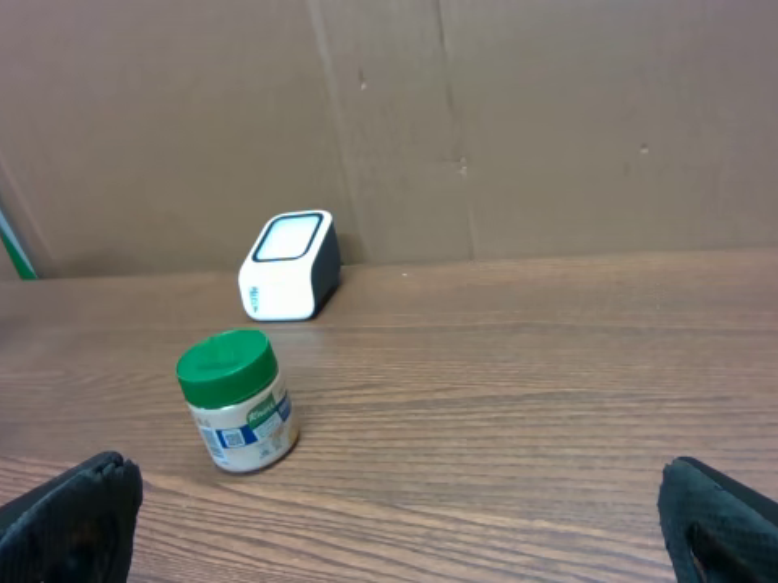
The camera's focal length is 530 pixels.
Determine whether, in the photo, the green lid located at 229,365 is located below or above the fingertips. above
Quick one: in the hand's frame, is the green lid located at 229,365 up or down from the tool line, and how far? 12.0 cm down
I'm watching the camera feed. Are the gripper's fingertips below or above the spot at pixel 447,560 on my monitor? above
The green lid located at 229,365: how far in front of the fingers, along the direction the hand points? 22.5 cm
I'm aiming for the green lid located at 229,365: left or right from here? left
